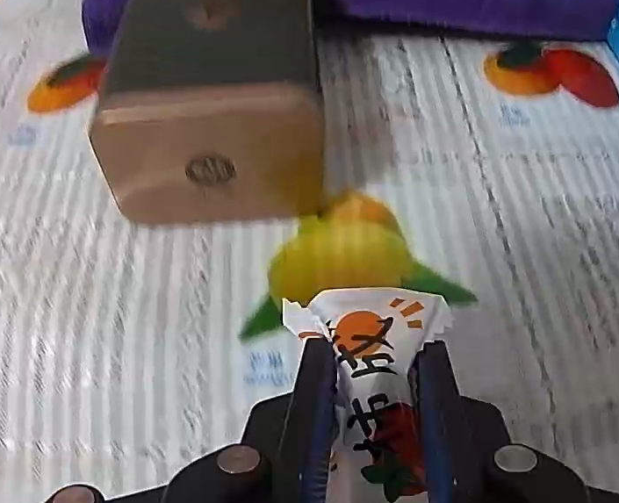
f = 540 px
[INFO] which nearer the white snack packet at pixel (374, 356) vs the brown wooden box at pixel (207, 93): white snack packet
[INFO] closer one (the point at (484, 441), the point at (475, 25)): point at (484, 441)
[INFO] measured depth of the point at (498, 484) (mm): 70
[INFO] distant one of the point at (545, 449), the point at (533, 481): point at (545, 449)
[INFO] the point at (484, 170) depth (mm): 231
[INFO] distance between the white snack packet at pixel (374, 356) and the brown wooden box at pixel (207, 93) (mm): 100
